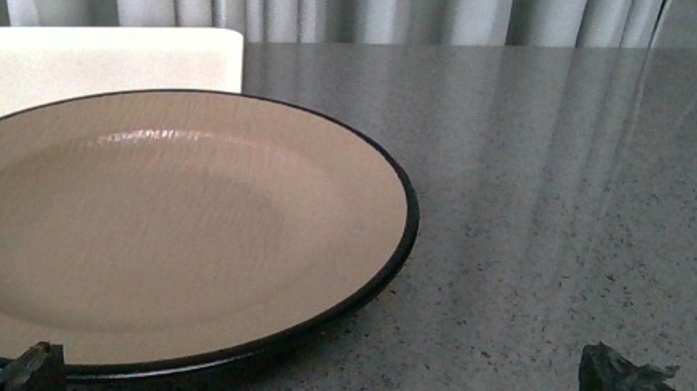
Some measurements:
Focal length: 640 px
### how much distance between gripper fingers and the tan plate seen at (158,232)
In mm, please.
Looks like 202mm.

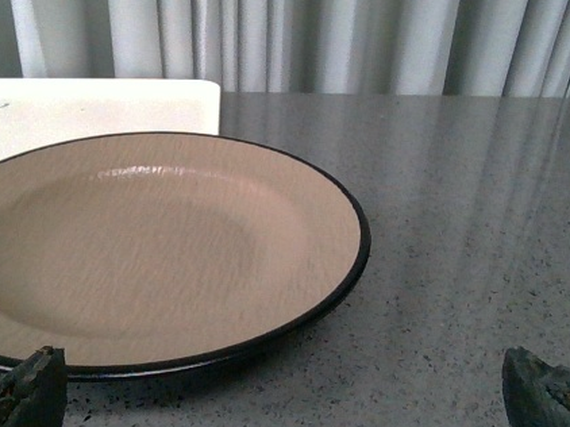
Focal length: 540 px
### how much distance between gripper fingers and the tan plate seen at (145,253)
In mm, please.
Looks like 203mm.

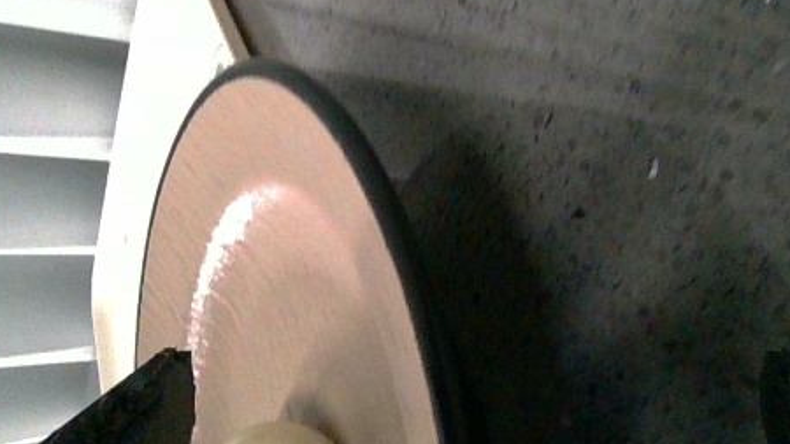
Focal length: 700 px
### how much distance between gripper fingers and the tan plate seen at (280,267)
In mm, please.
Looks like 126mm.

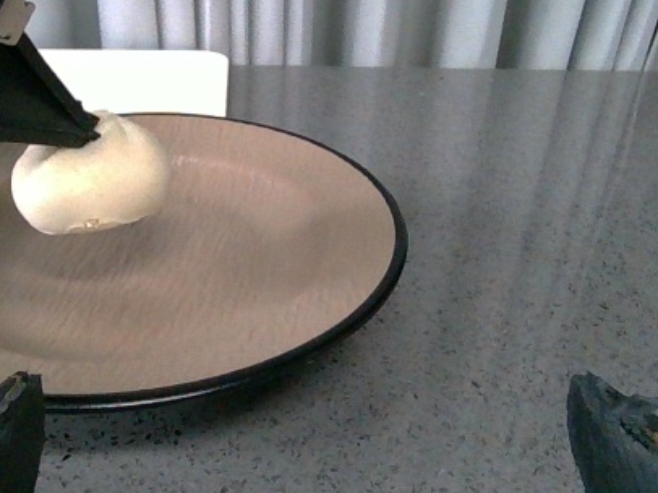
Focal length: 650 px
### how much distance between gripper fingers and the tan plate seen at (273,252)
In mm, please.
Looks like 190mm.

